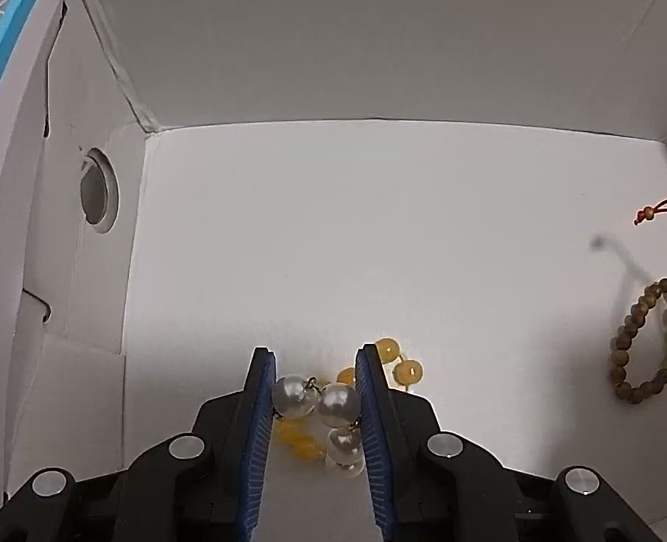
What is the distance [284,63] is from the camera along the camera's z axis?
178 mm

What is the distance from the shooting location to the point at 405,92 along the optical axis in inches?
7.87

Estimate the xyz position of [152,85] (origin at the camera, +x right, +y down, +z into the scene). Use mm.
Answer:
(-81, -83, 180)

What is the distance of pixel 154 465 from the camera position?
6.8cm

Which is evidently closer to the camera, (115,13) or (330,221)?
(115,13)

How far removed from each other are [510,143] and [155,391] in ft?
0.689

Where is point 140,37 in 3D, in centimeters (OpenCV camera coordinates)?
(-7.6, -9.3, 15.2)

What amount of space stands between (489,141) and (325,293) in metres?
0.119

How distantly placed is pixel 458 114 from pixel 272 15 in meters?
0.110

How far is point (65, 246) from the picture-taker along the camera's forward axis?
131mm

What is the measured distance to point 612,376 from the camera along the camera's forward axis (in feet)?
0.598

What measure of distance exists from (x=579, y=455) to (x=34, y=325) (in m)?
0.218

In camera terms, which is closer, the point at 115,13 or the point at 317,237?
the point at 115,13

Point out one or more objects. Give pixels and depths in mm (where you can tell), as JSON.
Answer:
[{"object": "yellow bead bracelet", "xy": [402, 362]}, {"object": "pearl bracelet", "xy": [336, 406]}, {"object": "white cardboard box", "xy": [391, 53], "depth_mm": 176}]

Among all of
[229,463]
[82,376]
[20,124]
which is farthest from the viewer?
[82,376]

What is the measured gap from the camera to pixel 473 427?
0.174m

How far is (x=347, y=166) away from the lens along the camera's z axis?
21.0cm

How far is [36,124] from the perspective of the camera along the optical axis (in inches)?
4.22
